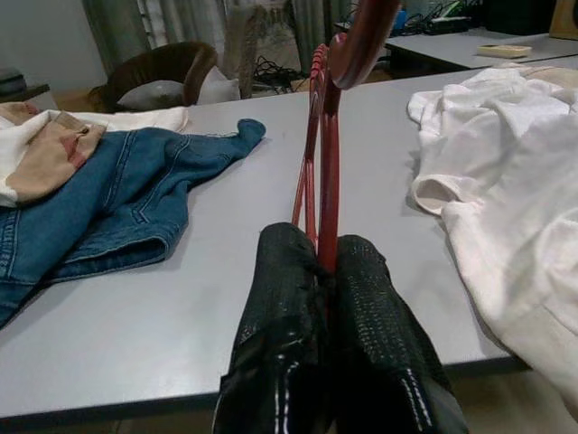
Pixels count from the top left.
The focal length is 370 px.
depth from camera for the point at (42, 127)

16.8 inches

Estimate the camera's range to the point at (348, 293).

2.8 inches

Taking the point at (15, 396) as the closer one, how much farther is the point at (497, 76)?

12.8 inches

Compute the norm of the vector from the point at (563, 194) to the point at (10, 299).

16.2 inches

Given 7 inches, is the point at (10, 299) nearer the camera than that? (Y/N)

N

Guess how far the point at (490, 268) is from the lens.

10.1 inches

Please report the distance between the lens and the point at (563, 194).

10.5 inches

